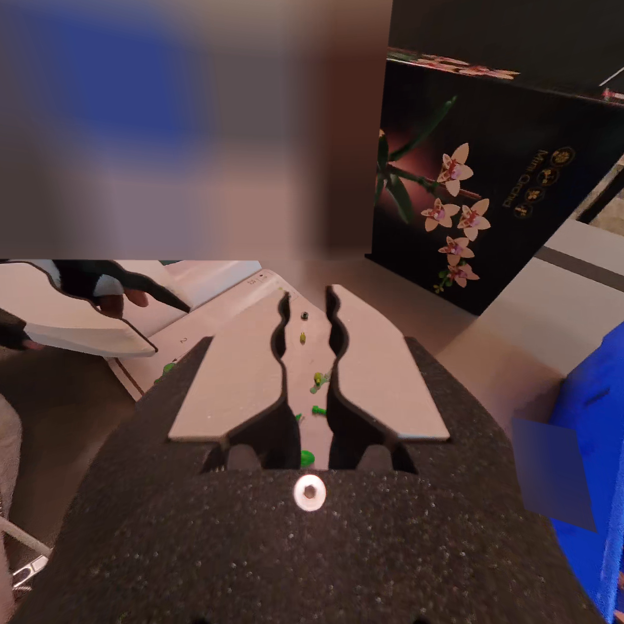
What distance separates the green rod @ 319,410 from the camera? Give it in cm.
20.9
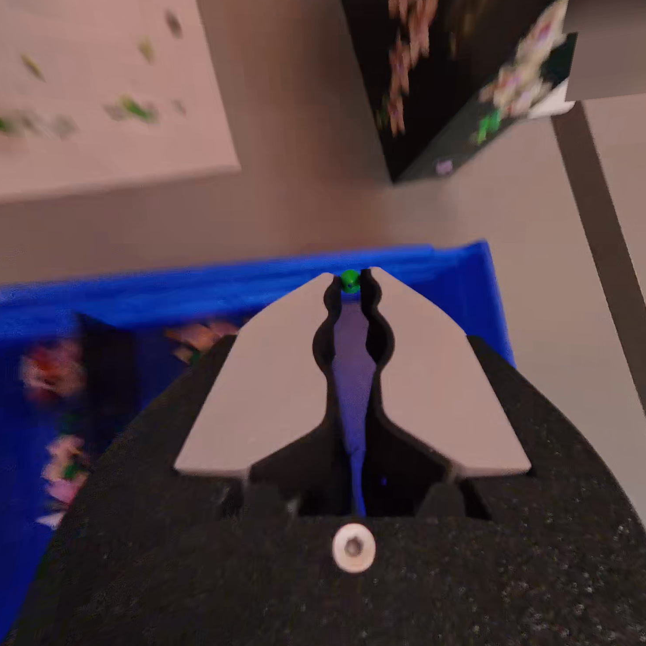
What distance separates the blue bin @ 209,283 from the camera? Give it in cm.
17.3
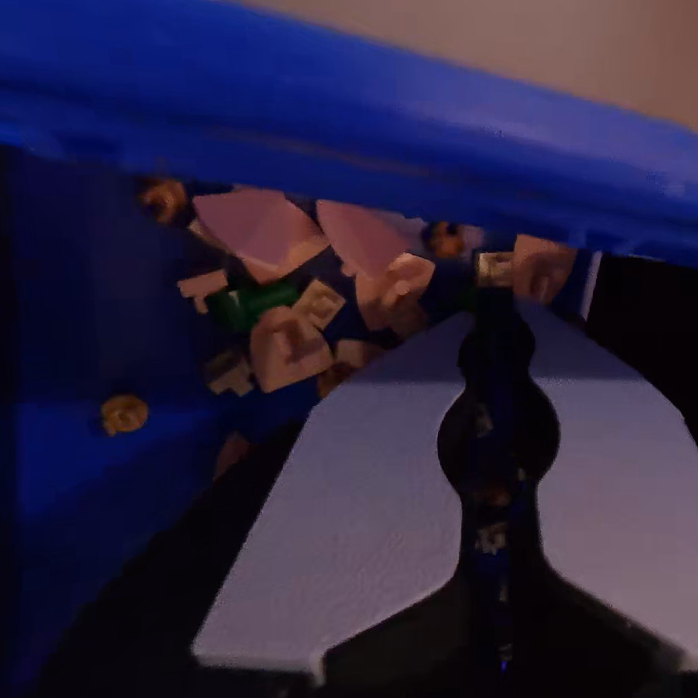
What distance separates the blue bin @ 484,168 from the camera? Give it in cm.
3.6
